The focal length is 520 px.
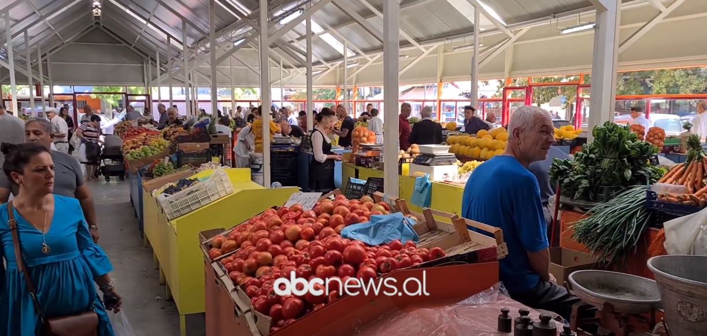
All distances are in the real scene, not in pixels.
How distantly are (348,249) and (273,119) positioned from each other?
1110 centimetres

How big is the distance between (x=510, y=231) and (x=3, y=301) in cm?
244

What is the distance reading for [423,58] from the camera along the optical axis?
18.2 metres

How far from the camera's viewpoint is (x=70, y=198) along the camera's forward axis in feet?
8.88

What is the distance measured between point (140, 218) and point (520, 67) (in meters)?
11.0

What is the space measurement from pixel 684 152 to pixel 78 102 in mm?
24637

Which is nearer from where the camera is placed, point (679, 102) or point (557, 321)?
point (557, 321)

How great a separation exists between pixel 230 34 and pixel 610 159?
46.3ft

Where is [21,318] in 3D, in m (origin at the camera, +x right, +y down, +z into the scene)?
(-1.58, 0.72, 2.47)

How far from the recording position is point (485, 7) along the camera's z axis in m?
11.1

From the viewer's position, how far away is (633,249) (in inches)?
105

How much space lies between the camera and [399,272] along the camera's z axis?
6.69ft

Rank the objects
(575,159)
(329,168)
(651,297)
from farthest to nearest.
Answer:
(329,168) > (575,159) > (651,297)

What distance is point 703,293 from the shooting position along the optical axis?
1175 millimetres

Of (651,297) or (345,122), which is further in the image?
(345,122)

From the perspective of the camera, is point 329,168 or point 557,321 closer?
point 557,321

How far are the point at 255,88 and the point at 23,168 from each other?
81.0ft

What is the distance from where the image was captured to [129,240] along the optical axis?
6.70 meters

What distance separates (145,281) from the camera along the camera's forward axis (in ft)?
17.0

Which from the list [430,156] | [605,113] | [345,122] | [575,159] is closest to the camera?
[575,159]

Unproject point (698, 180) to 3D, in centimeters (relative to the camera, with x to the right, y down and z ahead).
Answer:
(181, 6, 273)

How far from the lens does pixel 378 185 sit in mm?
3900

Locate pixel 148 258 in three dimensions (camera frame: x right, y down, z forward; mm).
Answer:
(-2363, 1038, 5977)
